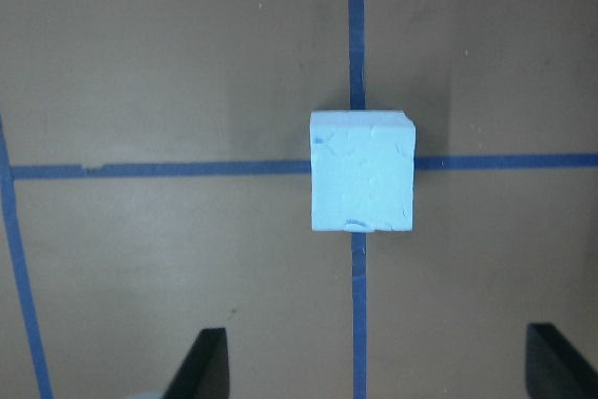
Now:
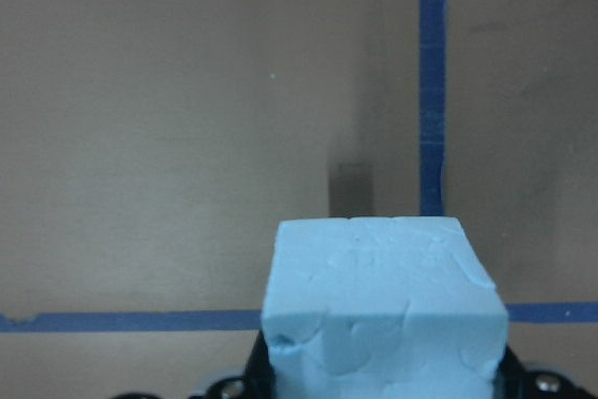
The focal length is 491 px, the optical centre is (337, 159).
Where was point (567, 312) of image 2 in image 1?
[442, 163]
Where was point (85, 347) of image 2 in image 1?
[134, 187]
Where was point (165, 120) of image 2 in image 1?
[192, 33]
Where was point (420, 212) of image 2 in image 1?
[350, 94]
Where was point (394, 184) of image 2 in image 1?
[334, 76]
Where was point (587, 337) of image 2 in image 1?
[456, 178]
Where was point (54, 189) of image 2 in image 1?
[119, 77]
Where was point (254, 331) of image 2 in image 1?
[246, 175]
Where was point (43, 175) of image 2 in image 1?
[113, 68]
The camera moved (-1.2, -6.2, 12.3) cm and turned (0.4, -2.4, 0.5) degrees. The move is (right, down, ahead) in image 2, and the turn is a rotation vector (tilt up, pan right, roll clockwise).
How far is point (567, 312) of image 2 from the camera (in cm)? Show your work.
Same point in image 1: (442, 163)
Lens distortion: small
With the camera's turn undone = (442, 163) rotated by (-0.4, 2.4, -0.5) degrees = (464, 165)
Parallax in y = 165 - 312 = -147 px
Pixels from centre = 165 - 159 = 6 px
Depth = (focal length · move down - pixels from centre · move ahead) / parallax = (491 · (-6.2) - 6 · 12.3) / (-147) = (-3044.2 - 73.8) / (-147) = -3118 / (-147) = 21.2 cm
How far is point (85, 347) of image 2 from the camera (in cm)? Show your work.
Same point in image 1: (134, 187)
Lens distortion: small
With the camera's turn undone = (134, 187) rotated by (-0.4, 2.4, -0.5) degrees = (158, 192)
Parallax in y = 192 - 347 = -155 px
Pixels from centre = 192 - 159 = 33 px
Depth = (focal length · move down - pixels from centre · move ahead) / parallax = (491 · (-6.2) - 33 · 12.3) / (-155) = (-3044.2 - 405.9) / (-155) = -3450.1 / (-155) = 22.3 cm
